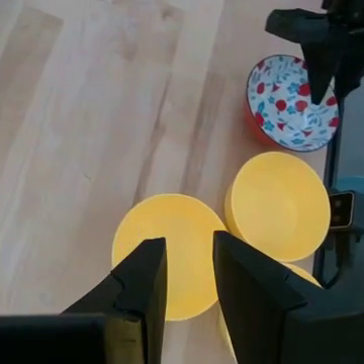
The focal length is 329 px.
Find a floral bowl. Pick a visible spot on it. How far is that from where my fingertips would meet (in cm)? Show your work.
Where the fingertips would meet: pixel (186, 242), depth ~ 11.0 cm
Floral bowl: pixel (290, 101), depth ~ 41.0 cm
Ahead = object depth - fingertip depth = 41.0 - 11.0 = 30.0 cm
Right of the fingertips ~ 15.9 cm
Down from the fingertips ~ -12.4 cm
Total distance = sqrt(ahead**2 + right**2 + down**2) = sqrt(30.0**2 + 15.9**2 + (-12.4)**2) = 36.1 cm
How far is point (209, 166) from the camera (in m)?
0.386
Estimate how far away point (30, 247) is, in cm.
31.9
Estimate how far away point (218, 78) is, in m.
0.416
